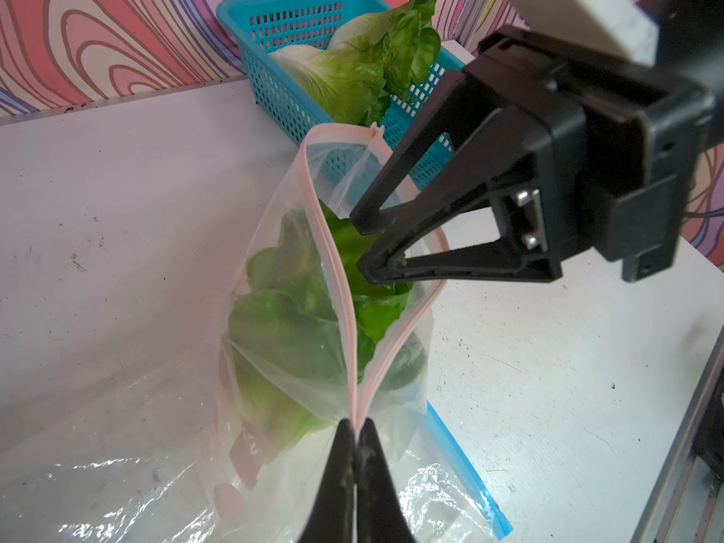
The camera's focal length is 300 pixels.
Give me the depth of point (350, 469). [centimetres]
7.4 centimetres
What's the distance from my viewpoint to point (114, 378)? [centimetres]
24.9 centimetres
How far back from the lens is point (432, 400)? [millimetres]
308 millimetres
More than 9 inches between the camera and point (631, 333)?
yes
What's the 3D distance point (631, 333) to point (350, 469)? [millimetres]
494 millimetres
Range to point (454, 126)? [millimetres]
146 millimetres
